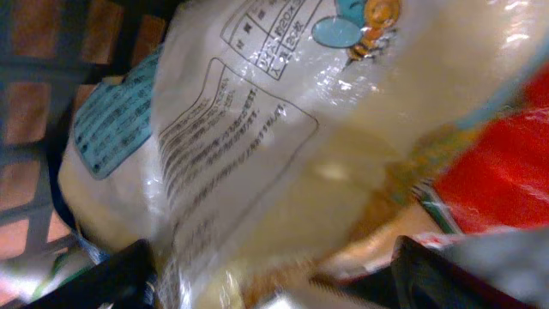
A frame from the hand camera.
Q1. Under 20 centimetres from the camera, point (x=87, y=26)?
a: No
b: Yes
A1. b

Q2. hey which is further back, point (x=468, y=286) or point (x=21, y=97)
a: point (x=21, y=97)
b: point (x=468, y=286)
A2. a

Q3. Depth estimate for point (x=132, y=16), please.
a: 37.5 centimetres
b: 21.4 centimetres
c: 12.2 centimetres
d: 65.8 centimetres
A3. c

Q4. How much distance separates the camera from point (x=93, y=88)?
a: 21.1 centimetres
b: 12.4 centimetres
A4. b

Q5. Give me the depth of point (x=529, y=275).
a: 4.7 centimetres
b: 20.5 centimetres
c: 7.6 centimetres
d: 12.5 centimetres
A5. d

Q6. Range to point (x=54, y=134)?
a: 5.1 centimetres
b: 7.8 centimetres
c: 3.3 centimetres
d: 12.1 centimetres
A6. d

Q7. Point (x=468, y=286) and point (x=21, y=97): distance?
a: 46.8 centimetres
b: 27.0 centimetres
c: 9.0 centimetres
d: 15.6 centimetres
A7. d

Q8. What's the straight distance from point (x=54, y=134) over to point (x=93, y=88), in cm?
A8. 2.6 centimetres.

